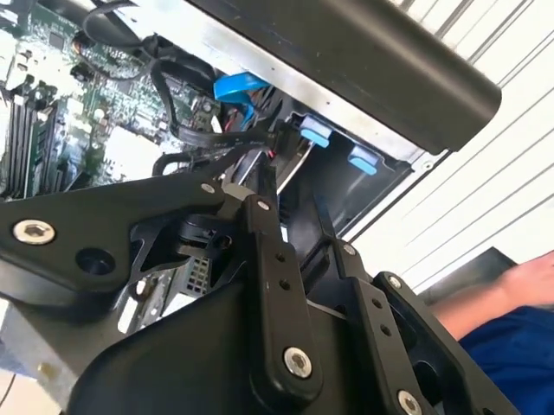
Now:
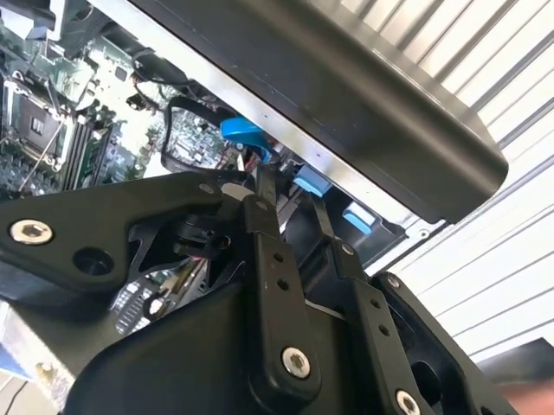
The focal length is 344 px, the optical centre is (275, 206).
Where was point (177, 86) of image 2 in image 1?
[128, 48]
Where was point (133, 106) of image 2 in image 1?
[80, 78]
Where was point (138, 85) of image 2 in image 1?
[83, 52]
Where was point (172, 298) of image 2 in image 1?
[158, 275]
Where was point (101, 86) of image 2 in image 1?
[34, 57]
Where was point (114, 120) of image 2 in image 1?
[57, 96]
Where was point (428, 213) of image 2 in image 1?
[433, 145]
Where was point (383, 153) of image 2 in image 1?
[392, 93]
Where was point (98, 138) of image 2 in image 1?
[44, 120]
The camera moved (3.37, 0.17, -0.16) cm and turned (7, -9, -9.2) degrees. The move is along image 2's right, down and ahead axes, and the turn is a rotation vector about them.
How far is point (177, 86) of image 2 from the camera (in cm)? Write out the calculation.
Same point in image 1: (128, 48)
Lens distortion: small
Corrected for the turn = (128, 48) rotated by (-7, 9, 9.2) degrees = (214, 87)
Disparity in x = 214 − 177 = 37 px
Pixels from centre = 214 − 275 = -61 px
Depth = (focal length × move right − pixels from centre × move ahead) / disparity = (344 × 3.37 − (-61) × (-0.16)) / 37 = (1159.28 − 9.76) / 37 = 1149.52 / 37 = 31.1 cm
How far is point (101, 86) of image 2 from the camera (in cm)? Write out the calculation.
Same point in image 1: (34, 57)
Lens distortion: small
Corrected for the turn = (34, 57) rotated by (-7, 9, 9.2) degrees = (135, 87)
Disparity in x = 135 − 101 = 34 px
Pixels from centre = 135 − 275 = -140 px
Depth = (focal length × move right − pixels from centre × move ahead) / disparity = (344 × 3.37 − (-140) × (-0.16)) / 34 = (1159.28 − 22.4) / 34 = 1136.88 / 34 = 33.4 cm
